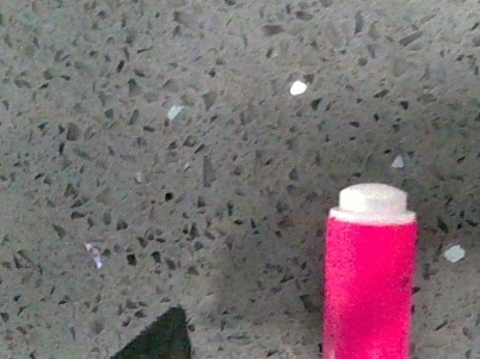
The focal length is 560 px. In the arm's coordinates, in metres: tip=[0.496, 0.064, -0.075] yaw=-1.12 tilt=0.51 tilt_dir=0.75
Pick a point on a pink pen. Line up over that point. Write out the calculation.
Pink pen: pixel (371, 229)
Going straight down, the gripper lands at: (361, 326)
Error right in the picture ~ 0.001 m
Error up in the picture ~ 0.018 m
Picture right, in the arm's axes = (cos(yaw), sin(yaw)) = (cos(-1.12), sin(-1.12)) = (0.436, -0.900)
Picture up, in the arm's axes = (-sin(yaw), cos(yaw)) = (0.900, 0.436)
Move = error right * picture right + error up * picture up = 0.001 * (0.436, -0.900) + 0.018 * (0.900, 0.436) = (0.017, 0.007) m
Target = tip + move = (0.496, 0.064) + (0.017, 0.007) = (0.513, 0.071) m
Distance to move = sqrt(0.017**2 + 0.007**2) = 0.018 m
Lined up already (within 0.02 m)? 0.018 < 0.02, so yes
